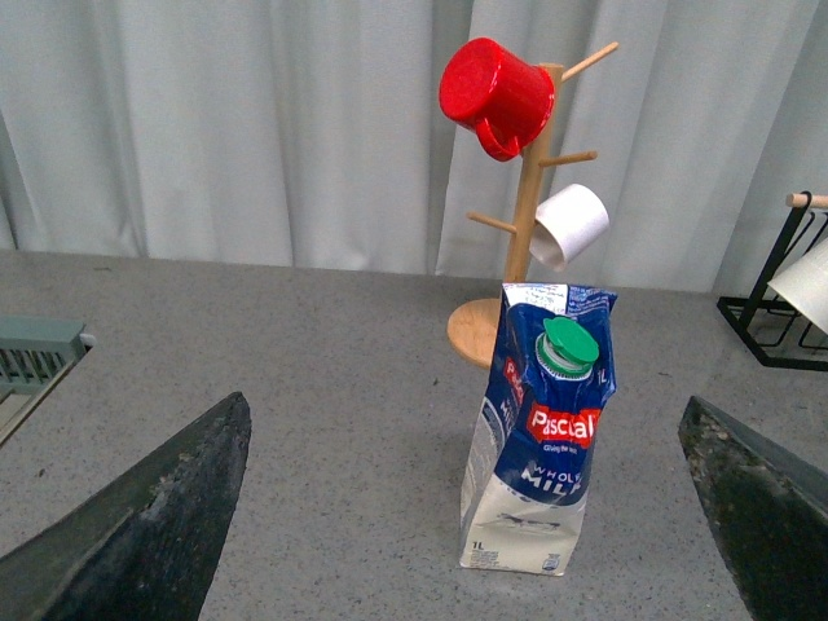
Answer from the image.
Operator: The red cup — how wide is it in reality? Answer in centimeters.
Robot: 9.2
